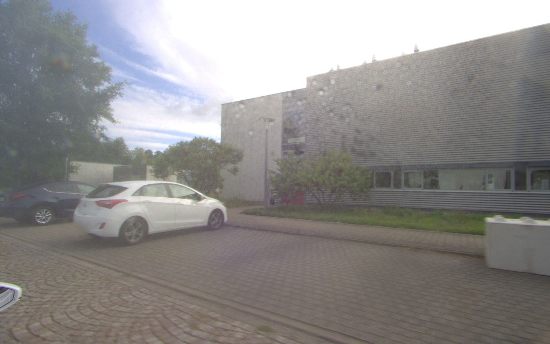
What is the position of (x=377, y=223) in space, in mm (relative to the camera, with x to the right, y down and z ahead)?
(3506, 1688, 9747)

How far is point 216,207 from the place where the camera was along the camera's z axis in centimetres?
880

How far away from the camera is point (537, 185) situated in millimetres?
14730

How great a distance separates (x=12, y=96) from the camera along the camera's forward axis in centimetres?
1557

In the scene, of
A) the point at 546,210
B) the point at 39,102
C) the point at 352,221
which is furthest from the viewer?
the point at 39,102

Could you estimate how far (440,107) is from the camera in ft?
50.1

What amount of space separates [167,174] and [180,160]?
51.8 inches

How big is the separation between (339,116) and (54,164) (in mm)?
17135

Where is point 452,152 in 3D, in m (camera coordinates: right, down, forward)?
(9.21, -0.96, 14.85)

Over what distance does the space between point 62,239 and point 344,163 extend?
36.2 feet

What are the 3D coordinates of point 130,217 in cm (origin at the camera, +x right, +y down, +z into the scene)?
(-334, 101, 657)

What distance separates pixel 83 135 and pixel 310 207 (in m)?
13.2

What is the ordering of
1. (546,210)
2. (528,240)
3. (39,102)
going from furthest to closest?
(39,102), (546,210), (528,240)

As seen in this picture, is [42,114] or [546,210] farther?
[42,114]

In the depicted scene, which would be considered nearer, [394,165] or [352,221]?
[352,221]

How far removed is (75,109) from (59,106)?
0.73 meters

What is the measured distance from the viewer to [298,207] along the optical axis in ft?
52.6

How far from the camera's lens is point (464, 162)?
1455 cm

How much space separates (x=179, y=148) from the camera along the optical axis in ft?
51.5

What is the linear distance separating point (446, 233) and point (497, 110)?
9.34m

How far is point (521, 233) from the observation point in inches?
190

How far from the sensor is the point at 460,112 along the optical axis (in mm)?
14734
